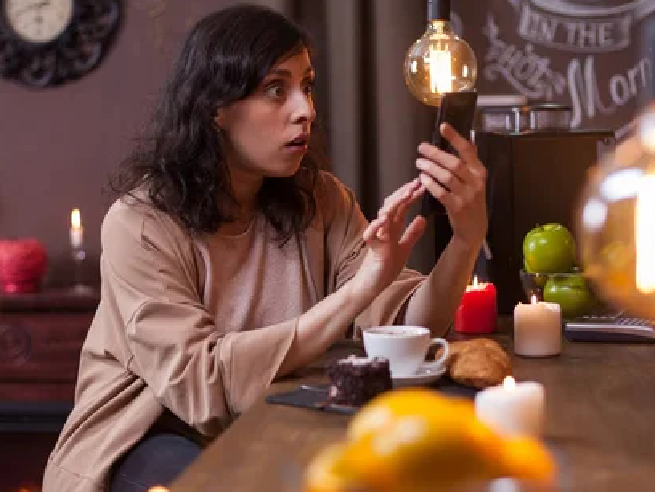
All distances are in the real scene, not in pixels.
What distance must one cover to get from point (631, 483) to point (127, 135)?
2739 mm

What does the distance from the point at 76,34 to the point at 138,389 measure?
1.99 m

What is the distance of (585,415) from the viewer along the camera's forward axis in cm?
141

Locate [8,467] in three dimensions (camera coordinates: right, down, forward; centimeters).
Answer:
(-105, 73, 353)

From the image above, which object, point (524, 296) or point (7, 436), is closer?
point (524, 296)

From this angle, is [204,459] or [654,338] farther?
[654,338]

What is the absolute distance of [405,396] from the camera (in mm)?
822

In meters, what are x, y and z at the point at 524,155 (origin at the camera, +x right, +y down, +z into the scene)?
(0.45, -0.21, 2.44)

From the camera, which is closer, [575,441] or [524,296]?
[575,441]

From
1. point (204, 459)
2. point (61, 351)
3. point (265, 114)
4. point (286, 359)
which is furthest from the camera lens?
point (61, 351)

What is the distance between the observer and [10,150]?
144 inches

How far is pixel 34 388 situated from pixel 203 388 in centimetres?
164

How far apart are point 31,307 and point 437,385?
1866 millimetres

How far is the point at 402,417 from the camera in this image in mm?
771

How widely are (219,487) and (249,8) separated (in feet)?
4.10

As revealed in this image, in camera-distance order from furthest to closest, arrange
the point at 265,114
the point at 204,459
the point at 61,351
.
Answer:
the point at 61,351 → the point at 265,114 → the point at 204,459

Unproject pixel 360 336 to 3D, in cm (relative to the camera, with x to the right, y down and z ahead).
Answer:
(7, 18, 213)

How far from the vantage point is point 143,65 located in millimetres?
3572

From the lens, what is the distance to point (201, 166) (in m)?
2.11

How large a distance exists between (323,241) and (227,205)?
0.78 feet

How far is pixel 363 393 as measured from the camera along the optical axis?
144cm

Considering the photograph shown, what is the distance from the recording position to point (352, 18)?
3.25 meters

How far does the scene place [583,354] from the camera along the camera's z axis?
1833 millimetres
